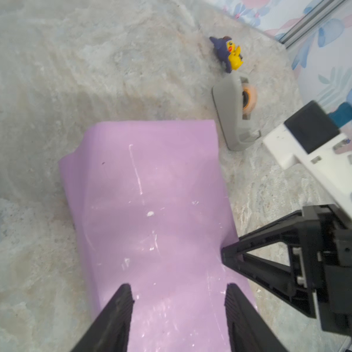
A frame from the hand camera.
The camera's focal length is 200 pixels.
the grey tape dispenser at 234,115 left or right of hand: Right
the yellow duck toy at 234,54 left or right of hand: Right
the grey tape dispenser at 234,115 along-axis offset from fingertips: 28.3 centimeters
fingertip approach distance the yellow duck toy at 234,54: 37.4 centimeters
